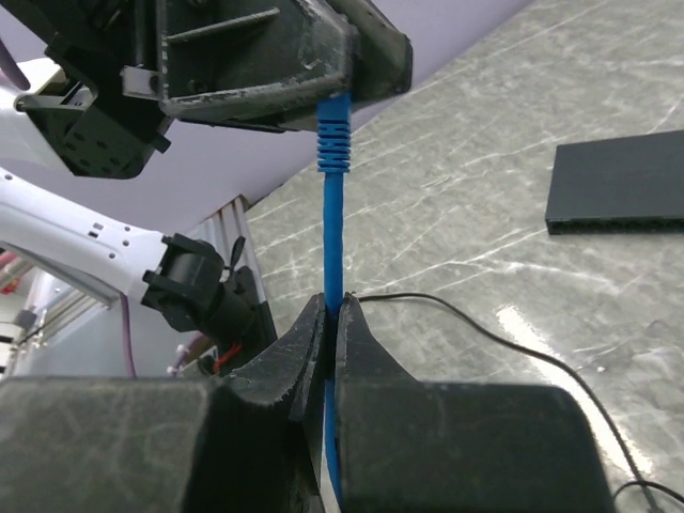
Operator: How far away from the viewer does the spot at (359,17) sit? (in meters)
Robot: Approx. 0.118 meters.
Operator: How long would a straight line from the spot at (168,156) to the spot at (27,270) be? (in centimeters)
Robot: Approx. 77.1 centimeters.
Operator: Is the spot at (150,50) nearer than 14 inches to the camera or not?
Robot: Yes.
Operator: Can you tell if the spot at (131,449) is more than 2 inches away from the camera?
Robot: No.
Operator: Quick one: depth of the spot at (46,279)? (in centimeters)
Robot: Approx. 99.7 centimeters.
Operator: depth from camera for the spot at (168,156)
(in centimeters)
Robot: Approx. 67.9 centimeters.
